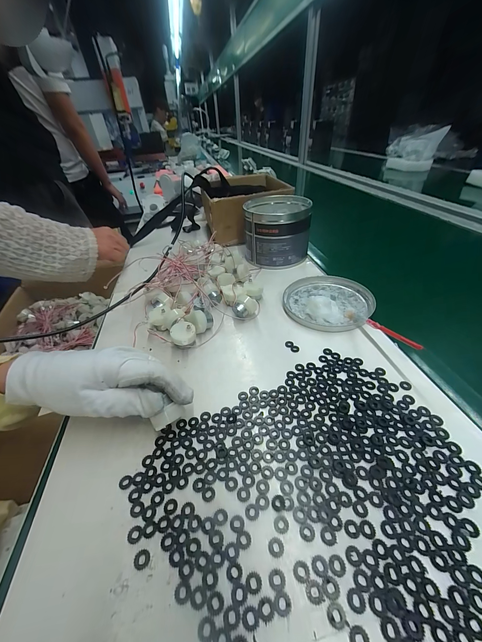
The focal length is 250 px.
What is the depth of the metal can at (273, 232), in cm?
49.4
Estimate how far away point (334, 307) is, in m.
0.36
